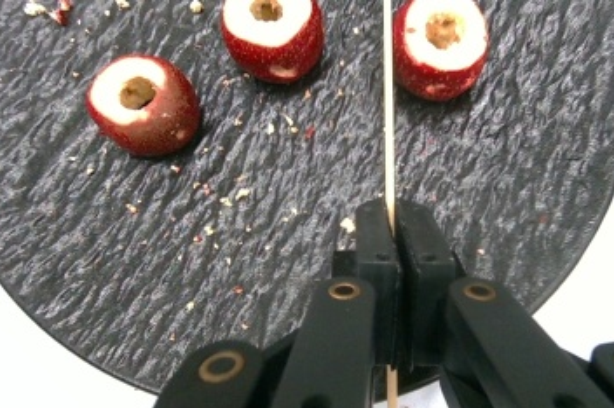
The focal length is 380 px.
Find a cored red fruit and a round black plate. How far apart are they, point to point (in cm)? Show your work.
Cored red fruit: at (142, 96), depth: about 10.9 cm
Round black plate: at (159, 257), depth: about 11.3 cm
Gap in the image plane: about 4.7 cm
Depth gap = 11.3 - 10.9 = 0.4 cm
Straight-line distance = sqrt(gap in the image plane^2 + depth gap^2) = sqrt(4.7^2 + 0.4^2) = 4.7 cm
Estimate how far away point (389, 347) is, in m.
0.079
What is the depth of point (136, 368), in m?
0.100
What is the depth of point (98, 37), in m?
0.126
